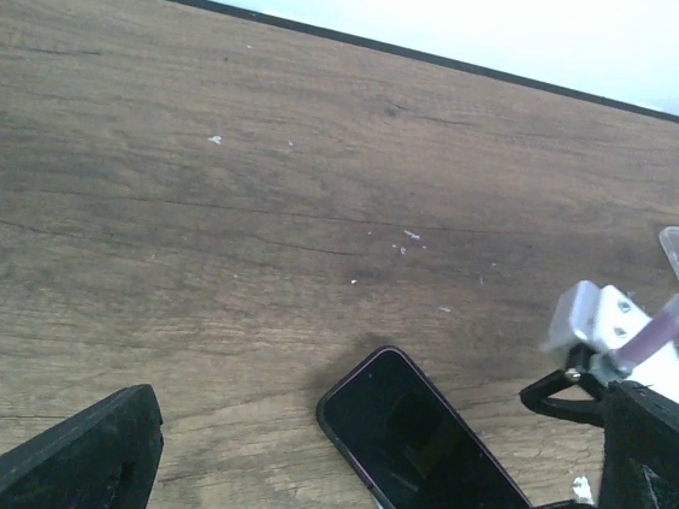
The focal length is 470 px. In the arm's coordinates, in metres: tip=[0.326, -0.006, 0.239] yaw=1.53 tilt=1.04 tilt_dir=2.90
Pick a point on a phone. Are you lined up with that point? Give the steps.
Phone: at (397, 431)
Going straight down, the gripper lands at: (255, 495)
Offset right in the image ~ 0.082 m
Offset up in the image ~ 0.036 m
Image right, in the arm's axes = (cos(yaw), sin(yaw)) = (cos(1.53), sin(1.53)) = (0.041, 0.999)
Image up, in the arm's axes = (-sin(yaw), cos(yaw)) = (-0.999, 0.041)
Move = offset right * image right + offset up * image up = 0.082 * (0.041, 0.999) + 0.036 * (-0.999, 0.041) = (-0.033, 0.083) m
Goal = tip + move = (0.326, -0.006) + (-0.033, 0.083) = (0.293, 0.077) m
Distance to move = sqrt((-0.033)**2 + 0.083**2) = 0.089 m
Lined up (within 0.02 m)? 0.089 >= 0.02, so no
